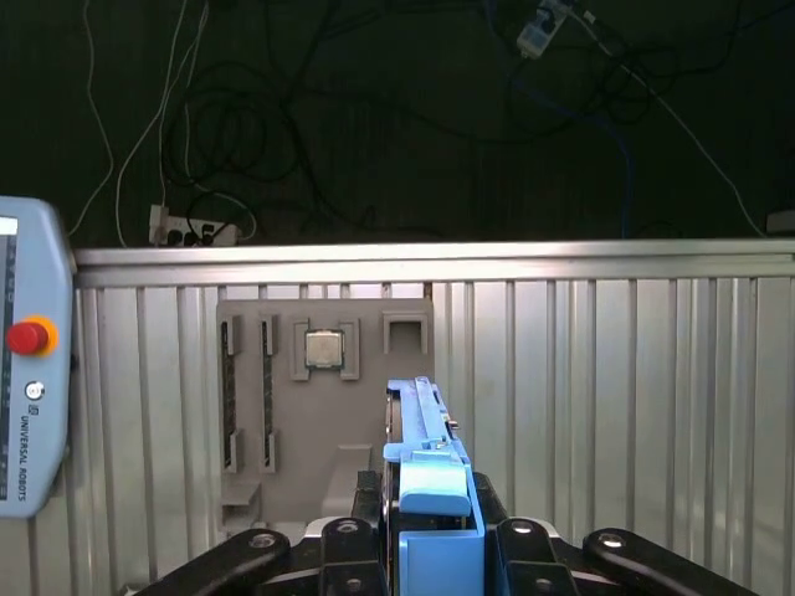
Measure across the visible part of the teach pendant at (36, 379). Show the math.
Actual size ≈ 28.7 cm
Edge pixels: (36, 200), (36, 512)
Size in pixels = 512 − 200 = 312 px
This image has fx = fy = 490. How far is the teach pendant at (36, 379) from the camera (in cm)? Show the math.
Depth = focal length × actual size ÷ size in pixels = 490 × 28.7 ÷ 312 = 45.1 cm
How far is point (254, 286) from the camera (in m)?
0.475
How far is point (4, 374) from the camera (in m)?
0.443
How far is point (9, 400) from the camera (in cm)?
44.3
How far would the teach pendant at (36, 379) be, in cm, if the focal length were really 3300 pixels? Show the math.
Depth = focal length × actual size ÷ size in pixels = 3300 × 28.7 ÷ 312 = 303.6 cm
